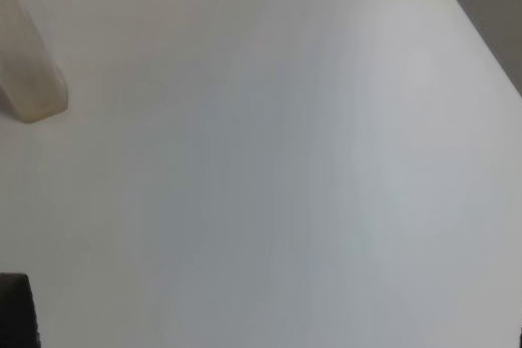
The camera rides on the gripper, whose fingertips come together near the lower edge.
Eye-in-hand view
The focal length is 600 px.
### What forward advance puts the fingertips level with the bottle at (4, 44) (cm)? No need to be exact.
approx. 34 centimeters

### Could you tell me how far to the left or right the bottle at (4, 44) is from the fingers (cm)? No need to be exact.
left by 19 centimeters

